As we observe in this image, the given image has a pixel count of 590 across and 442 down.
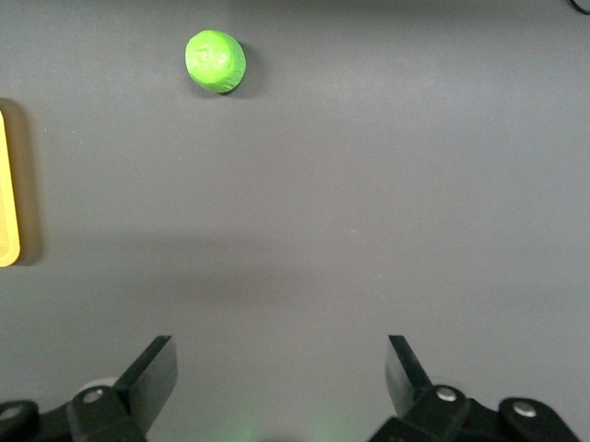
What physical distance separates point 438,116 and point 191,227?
1.351ft

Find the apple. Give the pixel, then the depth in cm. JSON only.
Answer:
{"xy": [217, 60], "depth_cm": 44.2}

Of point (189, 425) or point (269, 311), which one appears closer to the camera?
point (269, 311)

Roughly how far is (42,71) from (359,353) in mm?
662

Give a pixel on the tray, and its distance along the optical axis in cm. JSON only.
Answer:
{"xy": [8, 184], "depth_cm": 53.2}

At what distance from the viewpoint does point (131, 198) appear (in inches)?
21.92

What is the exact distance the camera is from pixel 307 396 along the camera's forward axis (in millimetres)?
634

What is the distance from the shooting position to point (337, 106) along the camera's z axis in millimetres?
520

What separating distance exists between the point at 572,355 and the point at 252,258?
1.875 ft

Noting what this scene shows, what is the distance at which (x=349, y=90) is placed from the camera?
51.4 centimetres

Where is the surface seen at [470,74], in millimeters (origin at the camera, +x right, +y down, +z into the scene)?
(248, -213, 506)

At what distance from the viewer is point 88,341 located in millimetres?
617

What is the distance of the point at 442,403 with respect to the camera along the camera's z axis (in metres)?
0.10

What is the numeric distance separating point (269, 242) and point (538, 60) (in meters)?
0.47

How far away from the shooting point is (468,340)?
603 mm

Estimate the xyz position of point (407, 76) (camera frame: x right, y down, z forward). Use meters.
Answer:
(0.158, -0.209, 0.509)

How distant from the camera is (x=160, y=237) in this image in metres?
0.57

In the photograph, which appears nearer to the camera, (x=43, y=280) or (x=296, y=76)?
(x=296, y=76)
